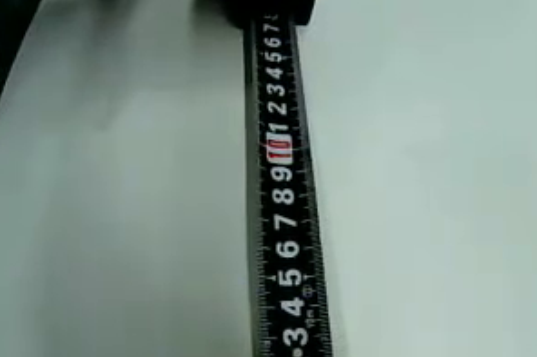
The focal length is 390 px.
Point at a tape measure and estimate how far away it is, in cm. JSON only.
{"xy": [292, 330], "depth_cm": 11.3}
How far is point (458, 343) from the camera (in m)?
0.13
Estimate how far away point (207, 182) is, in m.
0.15
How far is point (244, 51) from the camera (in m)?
0.18
